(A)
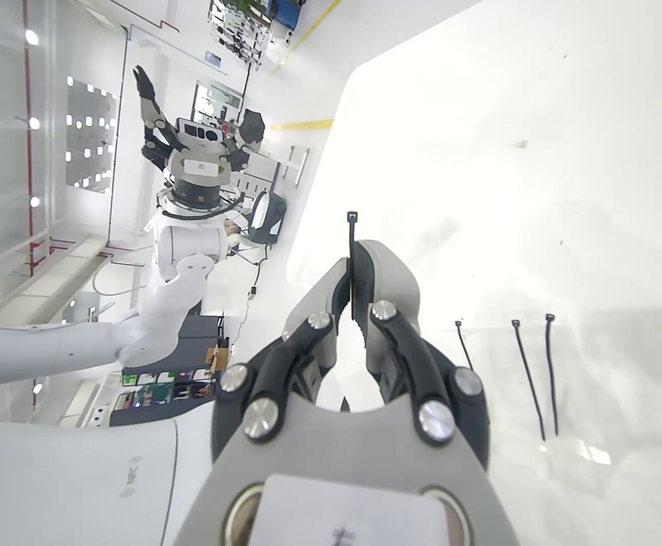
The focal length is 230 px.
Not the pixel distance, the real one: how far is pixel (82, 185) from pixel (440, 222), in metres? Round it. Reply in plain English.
About 7.73 m, straight-line.
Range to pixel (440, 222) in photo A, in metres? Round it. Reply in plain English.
0.29 m, roughly.
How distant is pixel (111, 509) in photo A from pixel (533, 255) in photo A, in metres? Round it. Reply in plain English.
It's about 0.49 m.
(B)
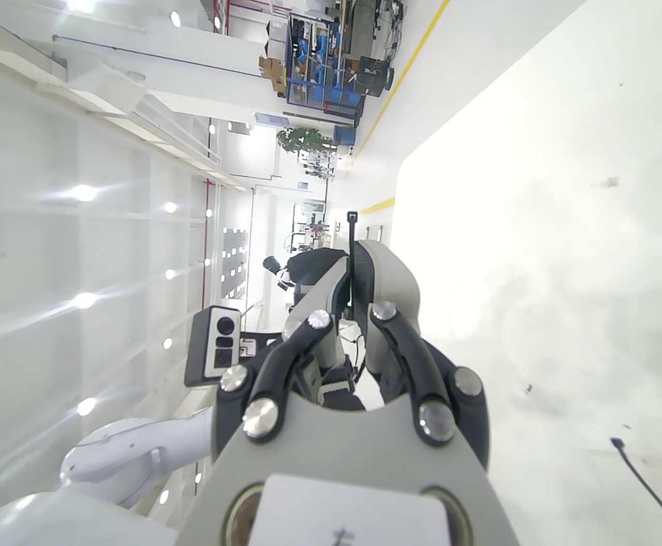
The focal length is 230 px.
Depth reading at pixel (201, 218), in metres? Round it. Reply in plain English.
Somewhere near 6.43 m.
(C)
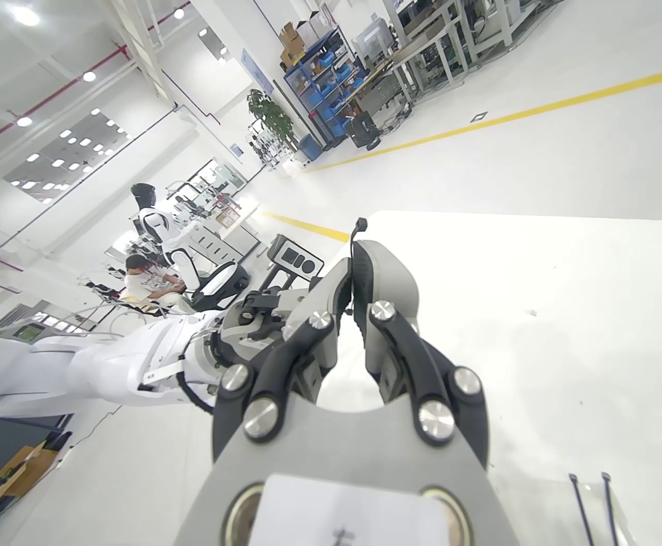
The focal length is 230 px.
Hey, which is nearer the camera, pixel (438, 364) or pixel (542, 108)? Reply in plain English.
Pixel (438, 364) is in front.
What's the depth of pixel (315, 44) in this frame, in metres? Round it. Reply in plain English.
It's 3.83 m away.
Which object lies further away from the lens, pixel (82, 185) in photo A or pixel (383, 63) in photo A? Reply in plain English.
Pixel (82, 185) in photo A is farther.
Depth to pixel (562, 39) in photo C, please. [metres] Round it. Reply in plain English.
Around 2.12 m.
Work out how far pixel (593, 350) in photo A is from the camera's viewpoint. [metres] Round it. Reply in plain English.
Estimated at 0.16 m.
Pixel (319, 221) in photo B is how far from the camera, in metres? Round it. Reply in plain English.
About 6.69 m from the camera.
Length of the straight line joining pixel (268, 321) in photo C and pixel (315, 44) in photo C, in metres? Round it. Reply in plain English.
It's about 5.12 m.
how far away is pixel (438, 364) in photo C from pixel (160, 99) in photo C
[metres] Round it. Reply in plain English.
About 7.80 m, straight-line.
